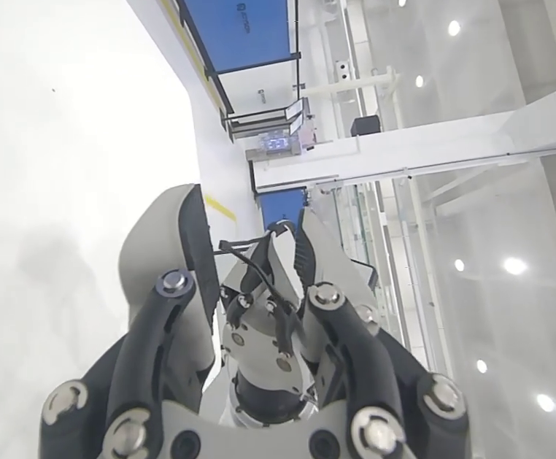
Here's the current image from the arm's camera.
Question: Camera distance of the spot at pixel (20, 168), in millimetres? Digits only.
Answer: 228

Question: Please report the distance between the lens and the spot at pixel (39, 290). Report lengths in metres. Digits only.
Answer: 0.233

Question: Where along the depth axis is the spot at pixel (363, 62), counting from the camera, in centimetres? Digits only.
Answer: 486.9

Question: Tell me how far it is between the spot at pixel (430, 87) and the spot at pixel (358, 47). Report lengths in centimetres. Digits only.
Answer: 135.0

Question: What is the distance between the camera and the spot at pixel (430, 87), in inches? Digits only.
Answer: 164.2

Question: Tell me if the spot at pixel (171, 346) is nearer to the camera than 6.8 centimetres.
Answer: no

